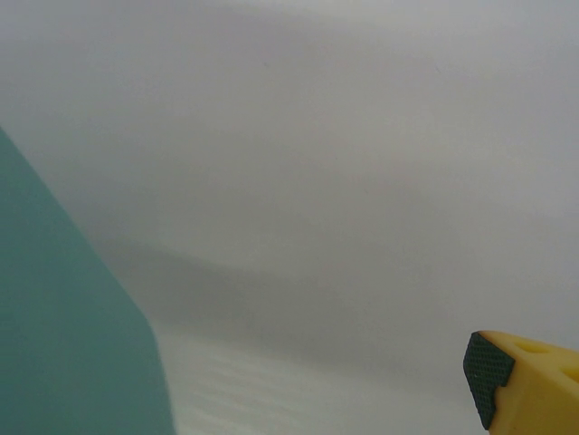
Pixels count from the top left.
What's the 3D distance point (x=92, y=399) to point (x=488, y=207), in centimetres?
About 17.9 cm.
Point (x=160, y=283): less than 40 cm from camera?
Yes.
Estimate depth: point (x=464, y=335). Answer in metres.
About 0.159 m.
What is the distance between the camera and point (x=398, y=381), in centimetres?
About 15.5 cm.
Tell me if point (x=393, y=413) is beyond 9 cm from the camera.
Yes.
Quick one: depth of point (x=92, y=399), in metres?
About 0.083 m.
